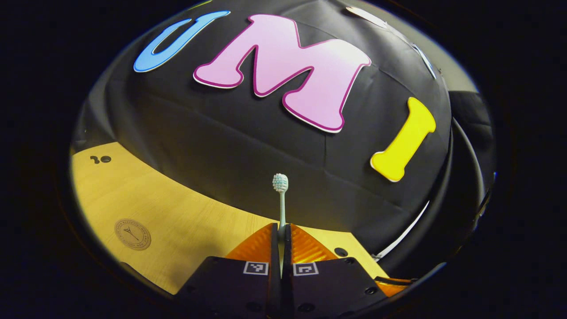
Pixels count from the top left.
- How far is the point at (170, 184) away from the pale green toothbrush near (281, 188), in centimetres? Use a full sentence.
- The actual distance between the point at (170, 184) and the pale green toothbrush near (281, 188) is close to 41.2 centimeters.
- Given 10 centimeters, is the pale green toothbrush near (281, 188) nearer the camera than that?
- no
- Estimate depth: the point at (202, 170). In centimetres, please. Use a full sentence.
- Looking through the camera, the point at (202, 170) is about 33.2 centimeters away.
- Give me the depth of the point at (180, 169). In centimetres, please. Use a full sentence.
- The depth of the point at (180, 169) is 33.3 centimeters.
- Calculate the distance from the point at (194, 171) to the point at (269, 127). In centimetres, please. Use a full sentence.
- The point at (194, 171) and the point at (269, 127) sit about 24.7 centimeters from each other.
